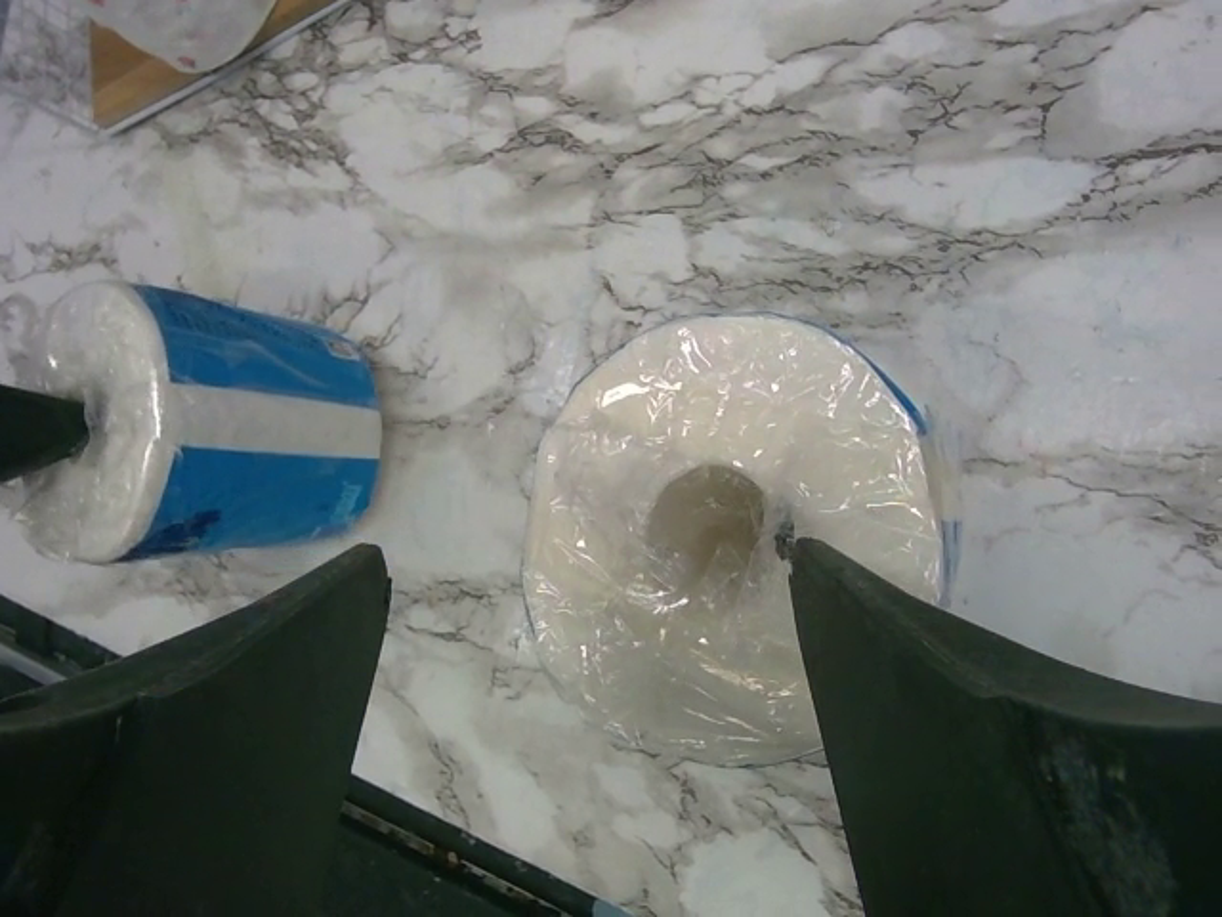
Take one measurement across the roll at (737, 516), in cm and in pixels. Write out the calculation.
True size ~ 10.9 cm
Opposite edges: (584, 707), (865, 359)
Size in the image = sqrt((865 - 584)**2 + (707 - 359)**2) = 447 px
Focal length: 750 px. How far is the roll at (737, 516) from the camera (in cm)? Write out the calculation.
Depth = focal length * true size / size in the image = 750 * 10.9 / 447 = 18.3 cm
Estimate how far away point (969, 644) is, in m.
0.090
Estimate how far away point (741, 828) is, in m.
0.276
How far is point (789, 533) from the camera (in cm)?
16.7
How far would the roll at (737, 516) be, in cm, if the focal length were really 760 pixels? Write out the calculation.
Depth = focal length * true size / size in the image = 760 * 10.9 / 447 = 18.5 cm
